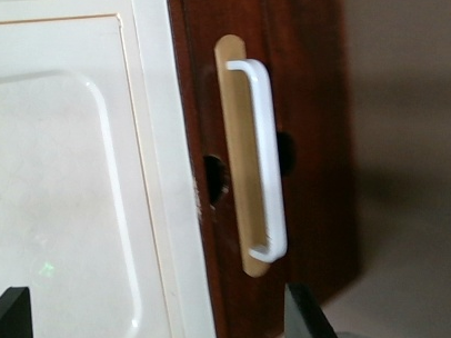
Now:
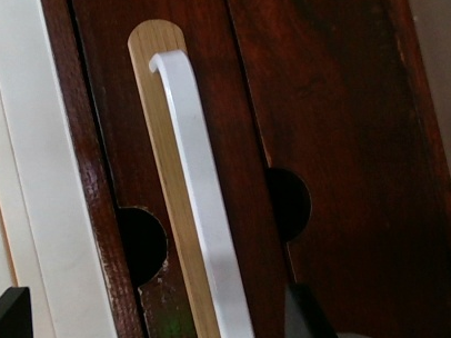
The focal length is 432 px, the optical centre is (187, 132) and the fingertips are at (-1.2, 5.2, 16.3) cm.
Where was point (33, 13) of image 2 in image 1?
[164, 23]
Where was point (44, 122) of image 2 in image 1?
[168, 99]
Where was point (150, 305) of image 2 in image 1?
[217, 216]
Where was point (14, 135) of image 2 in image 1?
[151, 108]
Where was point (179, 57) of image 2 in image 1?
[257, 62]
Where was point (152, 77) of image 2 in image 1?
[228, 72]
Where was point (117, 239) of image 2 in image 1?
[204, 175]
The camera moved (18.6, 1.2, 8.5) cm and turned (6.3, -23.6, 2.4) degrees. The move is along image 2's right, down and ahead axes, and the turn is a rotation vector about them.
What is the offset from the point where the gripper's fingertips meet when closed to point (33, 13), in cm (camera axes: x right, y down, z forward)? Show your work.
Same point in image 1: (164, 23)
Lens distortion: small
Without the rotation = (164, 23) rotated by (-6.3, 23.6, -2.4) degrees = (344, 65)
Disparity in x = 344 - 33 = 311 px
Pixels from centre = 344 - 187 = 157 px
Depth = (focal length * move right - pixels from centre * move ahead) / disparity = (432 * 18.6 - 157 * 8.5) / 311 = (8035.2 - 1334.5) / 311 = 6700.7 / 311 = 21.5 cm
Right of the camera = (x - centre x) * depth / focal length = (33 - 187) * 21.5 / 432 = -7.7 cm
Down from the camera = (y - centre y) * depth / focal length = (13 - 132) * 21.5 / 432 = -5.9 cm
From the fingertips = (right, down, depth) - fingertips = (-7.7, -5.9, 21.5) - (-1.2, 5.2, 16.3) = (-6.5, -11.1, 5.2) cm
Between the fingers? no
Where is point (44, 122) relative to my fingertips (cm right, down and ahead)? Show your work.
Same point in image 1: (168, 99)
Lens distortion: small
Without the rotation = (168, 99) rotated by (-6.3, 23.6, -2.4) degrees = (353, 144)
Disparity in x = 353 - 44 = 309 px
Pixels from centre = 353 - 187 = 166 px
Depth = (focal length * move right - pixels from centre * move ahead) / disparity = (432 * 18.6 - 166 * 8.5) / 309 = (8035.2 - 1411) / 309 = 6624.2 / 309 = 21.4 cm
Right of the camera = (x - centre x) * depth / focal length = (44 - 187) * 21.4 / 432 = -7.1 cm
Down from the camera = (y - centre y) * depth / focal length = (122 - 132) * 21.4 / 432 = -0.5 cm
From the fingertips = (right, down, depth) - fingertips = (-7.1, -0.5, 21.4) - (-1.2, 5.2, 16.3) = (-5.9, -5.7, 5.1) cm
Between the fingers? no
